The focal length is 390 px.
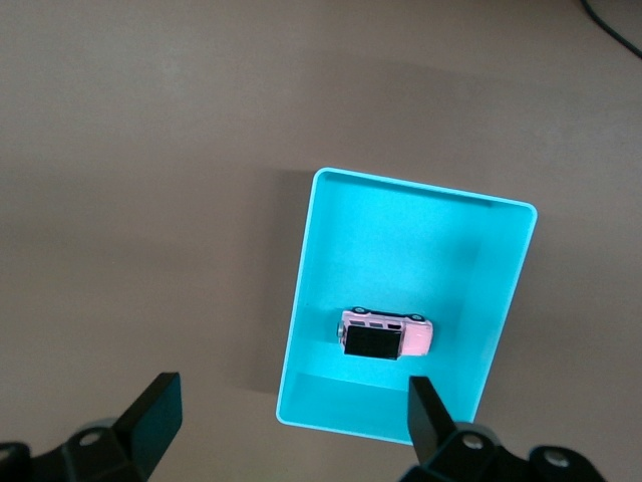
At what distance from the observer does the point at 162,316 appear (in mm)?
567

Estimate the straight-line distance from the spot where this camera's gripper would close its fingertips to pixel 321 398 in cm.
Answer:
40.1

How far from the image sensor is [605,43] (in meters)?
0.459

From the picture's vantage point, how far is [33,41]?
19.14 inches

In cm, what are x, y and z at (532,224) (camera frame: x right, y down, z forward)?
(21.3, -1.9, 39.5)

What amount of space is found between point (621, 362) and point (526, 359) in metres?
0.134

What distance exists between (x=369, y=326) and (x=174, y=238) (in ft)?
0.961

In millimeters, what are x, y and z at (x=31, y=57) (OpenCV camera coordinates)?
(-372, -235, 491)

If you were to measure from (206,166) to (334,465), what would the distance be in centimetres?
49.7

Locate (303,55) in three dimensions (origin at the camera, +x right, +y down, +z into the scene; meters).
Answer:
(-0.025, -0.230, 0.477)

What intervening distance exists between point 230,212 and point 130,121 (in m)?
0.174

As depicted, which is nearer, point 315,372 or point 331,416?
point 331,416

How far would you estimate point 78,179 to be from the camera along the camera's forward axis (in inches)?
20.65

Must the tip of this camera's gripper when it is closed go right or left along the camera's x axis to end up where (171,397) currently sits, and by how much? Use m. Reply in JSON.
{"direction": "left", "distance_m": 0.046}

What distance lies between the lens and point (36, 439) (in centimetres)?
62.6

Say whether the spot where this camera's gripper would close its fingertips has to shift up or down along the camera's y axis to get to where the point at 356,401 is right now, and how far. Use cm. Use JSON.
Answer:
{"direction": "down", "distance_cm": 16.1}

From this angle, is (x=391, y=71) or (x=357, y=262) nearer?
(x=391, y=71)

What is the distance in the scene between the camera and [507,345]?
553 mm

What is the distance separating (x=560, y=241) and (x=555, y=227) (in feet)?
0.070

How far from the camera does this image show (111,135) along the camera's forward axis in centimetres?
50.9

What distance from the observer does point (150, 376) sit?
591 mm

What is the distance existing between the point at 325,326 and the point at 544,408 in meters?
0.349

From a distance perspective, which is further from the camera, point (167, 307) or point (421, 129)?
point (167, 307)

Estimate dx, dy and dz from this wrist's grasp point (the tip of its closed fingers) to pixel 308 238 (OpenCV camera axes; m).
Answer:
(-0.006, -0.064, 0.278)

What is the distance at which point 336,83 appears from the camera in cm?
48.3
